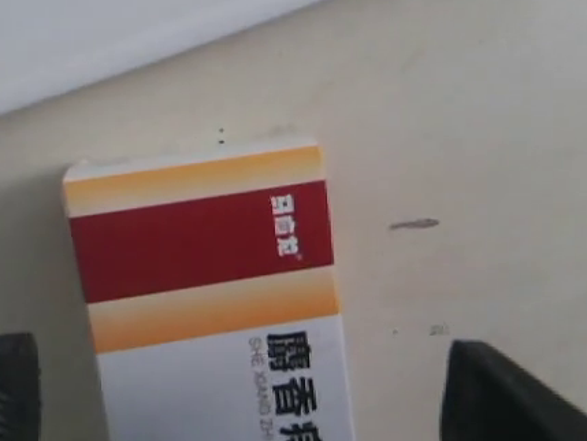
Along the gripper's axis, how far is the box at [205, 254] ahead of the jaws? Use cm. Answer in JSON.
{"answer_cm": 3.7}

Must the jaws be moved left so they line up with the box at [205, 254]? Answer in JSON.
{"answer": true}

